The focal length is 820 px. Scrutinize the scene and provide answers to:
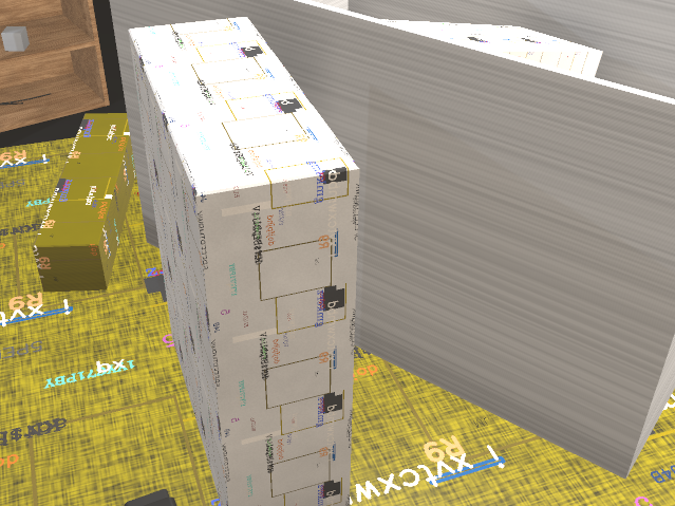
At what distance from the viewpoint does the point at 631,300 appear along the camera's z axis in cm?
39.6

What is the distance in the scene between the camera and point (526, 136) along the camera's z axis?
38.7 cm

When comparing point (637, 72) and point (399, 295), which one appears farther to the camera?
point (637, 72)

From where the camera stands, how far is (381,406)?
0.497 metres

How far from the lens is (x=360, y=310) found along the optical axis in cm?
52.0

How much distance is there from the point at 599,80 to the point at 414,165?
113mm

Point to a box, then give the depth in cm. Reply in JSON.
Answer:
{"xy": [88, 207], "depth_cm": 59.8}

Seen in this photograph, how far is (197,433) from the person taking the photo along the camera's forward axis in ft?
1.570

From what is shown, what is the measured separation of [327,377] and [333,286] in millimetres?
52

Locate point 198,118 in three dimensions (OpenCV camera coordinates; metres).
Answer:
(-0.057, -0.055, 0.340)

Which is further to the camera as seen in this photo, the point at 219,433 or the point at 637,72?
the point at 637,72

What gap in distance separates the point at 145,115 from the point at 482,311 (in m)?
0.210

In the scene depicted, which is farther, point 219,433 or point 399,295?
point 399,295

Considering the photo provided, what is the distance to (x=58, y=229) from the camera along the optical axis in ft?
1.886

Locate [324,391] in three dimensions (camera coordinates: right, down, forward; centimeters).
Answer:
(-0.6, 6.3, 37.3)

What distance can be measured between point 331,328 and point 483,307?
0.439 feet

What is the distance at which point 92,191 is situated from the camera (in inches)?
24.23

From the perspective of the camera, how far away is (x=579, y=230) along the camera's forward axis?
395mm
